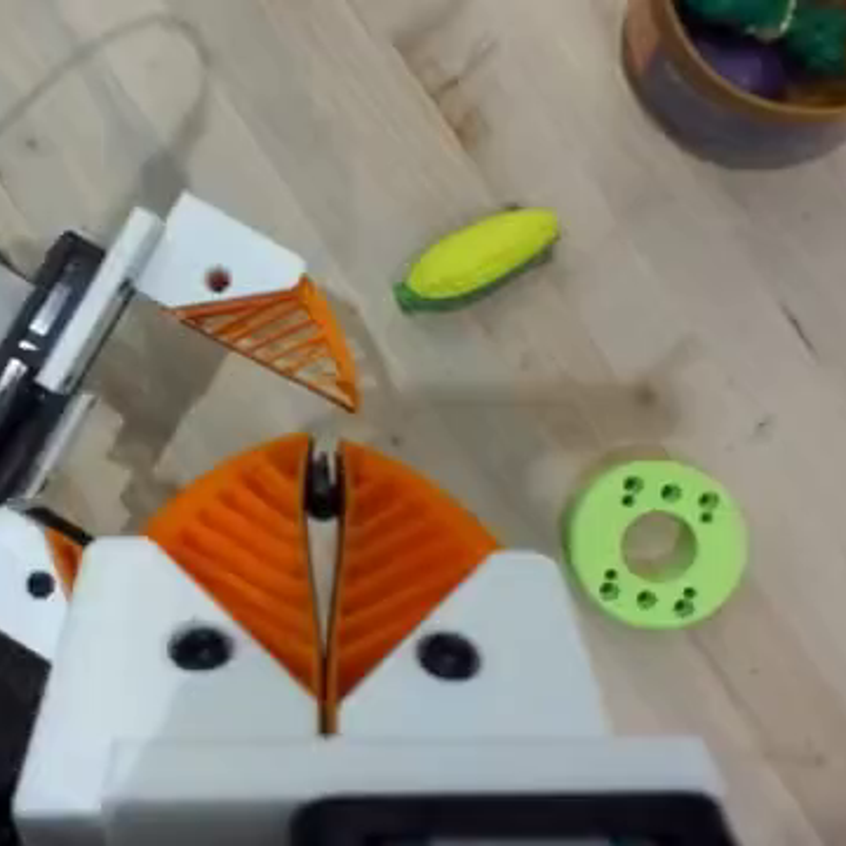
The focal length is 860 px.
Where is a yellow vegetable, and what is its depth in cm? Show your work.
Position in the image: (489, 250)
Opposite edges: (397, 299), (558, 218)
Span in the image = √((558 − 397)² + (299 − 218)²) = 180 px
Physical span ≈ 9.3 cm
Distance from the camera = focal length × physical span / span in the image = 860 × 9.3 / 180 = 44.4 cm
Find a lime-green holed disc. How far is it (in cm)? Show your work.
Position in the image: (668, 600)
Opposite edges: (595, 481), (719, 605)
Span in the image = √((719 − 595)² + (605 − 481)²) = 175 px
Physical span ≈ 9.1 cm
Distance from the camera = focal length × physical span / span in the image = 860 × 9.1 / 175 = 44.7 cm
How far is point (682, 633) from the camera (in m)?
0.468
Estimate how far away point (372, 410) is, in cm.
48.3
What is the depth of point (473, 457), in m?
0.477
